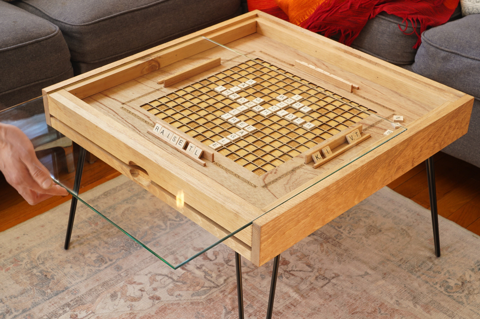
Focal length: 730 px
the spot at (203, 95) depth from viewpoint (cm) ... 161
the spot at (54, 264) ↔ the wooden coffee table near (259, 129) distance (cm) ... 68
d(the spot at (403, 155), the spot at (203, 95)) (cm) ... 45
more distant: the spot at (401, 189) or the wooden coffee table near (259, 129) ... spot at (401, 189)
